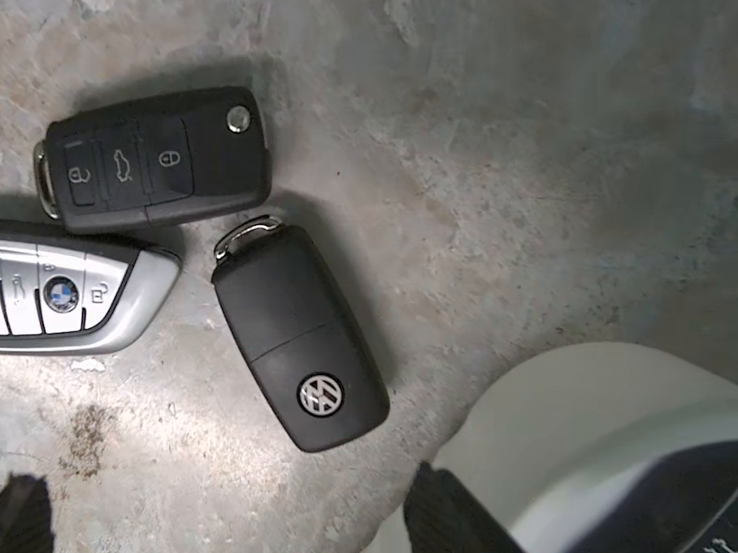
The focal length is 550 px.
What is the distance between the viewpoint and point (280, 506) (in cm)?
18.6

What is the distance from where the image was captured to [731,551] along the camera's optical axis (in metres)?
0.19

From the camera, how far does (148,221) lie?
149 millimetres

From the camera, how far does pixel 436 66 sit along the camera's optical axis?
0.570 ft

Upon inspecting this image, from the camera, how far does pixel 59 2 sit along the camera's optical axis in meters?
0.15

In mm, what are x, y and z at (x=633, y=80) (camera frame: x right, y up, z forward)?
(72, 53, 185)

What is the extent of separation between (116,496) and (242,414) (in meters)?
0.05

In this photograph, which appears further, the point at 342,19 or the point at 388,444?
the point at 388,444

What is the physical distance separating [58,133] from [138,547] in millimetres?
134

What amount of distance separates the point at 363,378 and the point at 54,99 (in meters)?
0.12

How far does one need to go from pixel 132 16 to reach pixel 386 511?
0.557ft

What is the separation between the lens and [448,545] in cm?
8.8

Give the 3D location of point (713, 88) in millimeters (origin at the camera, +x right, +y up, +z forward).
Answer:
(93, 50, 189)

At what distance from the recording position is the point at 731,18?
0.19 meters

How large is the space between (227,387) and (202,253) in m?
0.04

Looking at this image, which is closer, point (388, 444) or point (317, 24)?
point (317, 24)

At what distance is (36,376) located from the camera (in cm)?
16.5

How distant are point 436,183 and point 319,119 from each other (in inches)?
1.57

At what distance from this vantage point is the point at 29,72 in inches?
5.93

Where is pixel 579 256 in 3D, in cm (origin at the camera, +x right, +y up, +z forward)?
(5.9, 0.6, 19.0)
